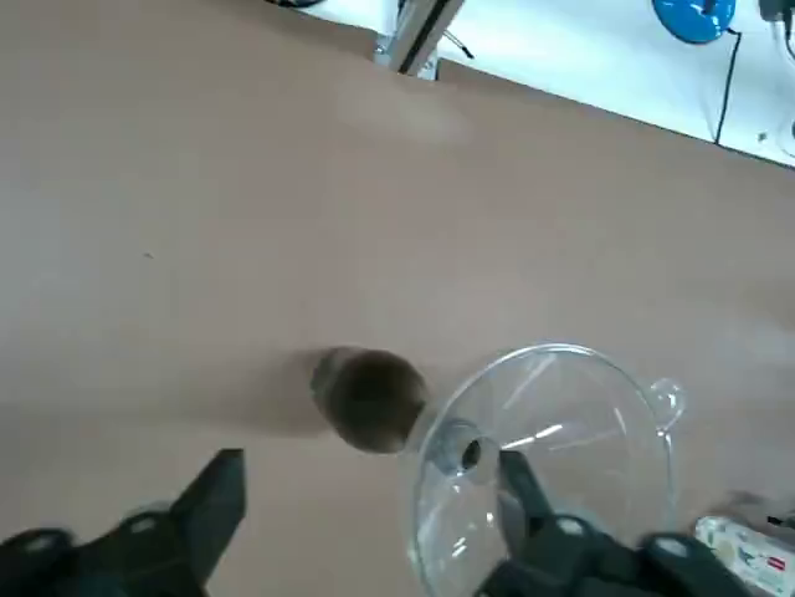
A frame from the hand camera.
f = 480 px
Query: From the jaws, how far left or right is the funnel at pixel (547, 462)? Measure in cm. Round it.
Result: 12 centimetres to the right
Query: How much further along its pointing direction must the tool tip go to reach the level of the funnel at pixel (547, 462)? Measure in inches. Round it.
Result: approximately 8 inches
